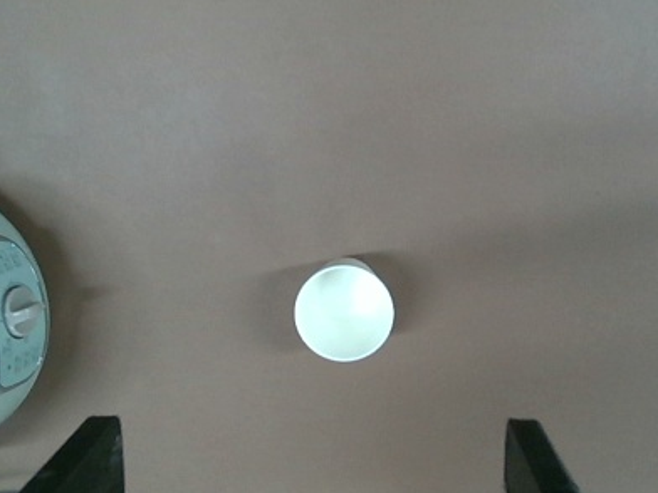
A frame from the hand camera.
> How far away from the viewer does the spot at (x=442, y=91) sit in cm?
55.8 centimeters
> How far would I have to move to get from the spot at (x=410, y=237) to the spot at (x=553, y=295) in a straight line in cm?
14.1 centimeters
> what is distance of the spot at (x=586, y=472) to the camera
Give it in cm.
61.7 centimeters
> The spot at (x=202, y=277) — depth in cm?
59.6 centimeters
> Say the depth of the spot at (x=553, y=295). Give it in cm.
58.7 centimeters
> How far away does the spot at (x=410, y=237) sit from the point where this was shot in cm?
58.3 centimeters
